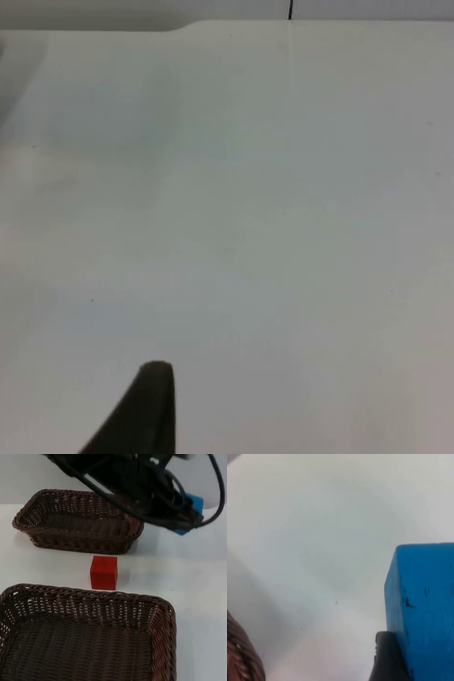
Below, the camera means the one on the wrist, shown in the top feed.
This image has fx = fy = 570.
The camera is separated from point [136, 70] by sixty-seven centimetres.
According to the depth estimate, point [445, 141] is fifty-nine centimetres from the camera.
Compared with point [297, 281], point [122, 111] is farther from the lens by fifteen centimetres.
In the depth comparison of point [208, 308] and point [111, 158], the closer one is point [208, 308].
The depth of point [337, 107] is sixty-three centimetres.
